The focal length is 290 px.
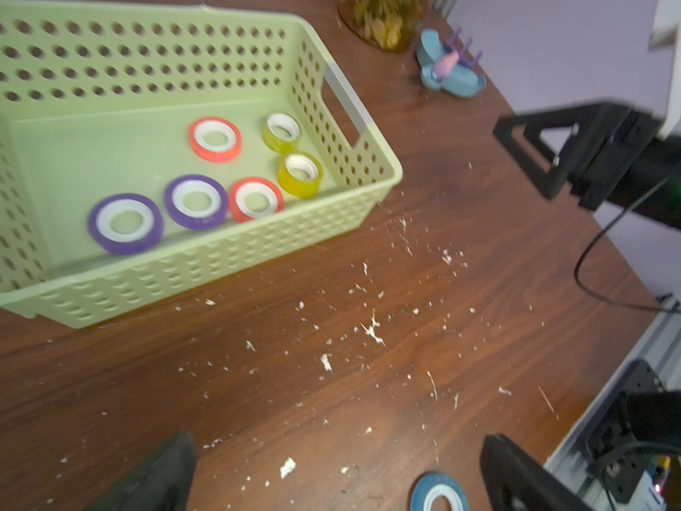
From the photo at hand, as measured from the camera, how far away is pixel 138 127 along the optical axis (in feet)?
0.959

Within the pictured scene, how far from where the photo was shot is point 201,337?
0.233m

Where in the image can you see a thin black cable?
(576,271)

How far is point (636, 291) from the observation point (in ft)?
1.596

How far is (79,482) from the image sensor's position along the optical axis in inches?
6.84

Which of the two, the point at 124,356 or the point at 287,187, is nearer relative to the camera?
the point at 124,356

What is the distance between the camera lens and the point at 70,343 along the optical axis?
20.4 centimetres

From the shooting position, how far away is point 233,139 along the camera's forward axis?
32.1 centimetres

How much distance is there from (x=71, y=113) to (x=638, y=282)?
2.686 ft

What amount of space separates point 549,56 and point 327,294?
66.6 cm

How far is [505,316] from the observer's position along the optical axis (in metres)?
0.358

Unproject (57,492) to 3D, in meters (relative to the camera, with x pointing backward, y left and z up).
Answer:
(-0.169, 0.177, -0.139)

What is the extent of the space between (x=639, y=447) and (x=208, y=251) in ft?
1.597

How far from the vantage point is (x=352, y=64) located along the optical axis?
1.549 ft

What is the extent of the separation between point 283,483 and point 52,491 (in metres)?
0.144

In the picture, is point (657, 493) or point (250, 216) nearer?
point (250, 216)

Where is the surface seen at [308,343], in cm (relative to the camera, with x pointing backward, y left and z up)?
(-26.1, 2.9, -7.7)

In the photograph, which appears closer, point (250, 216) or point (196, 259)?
point (196, 259)
